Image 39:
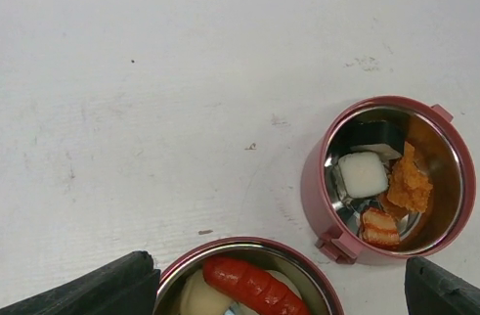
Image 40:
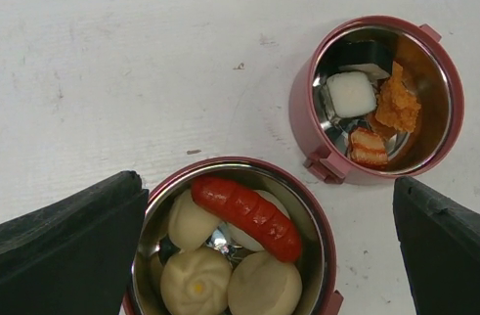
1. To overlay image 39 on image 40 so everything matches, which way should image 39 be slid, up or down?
Up
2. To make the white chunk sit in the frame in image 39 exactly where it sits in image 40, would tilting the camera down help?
Yes
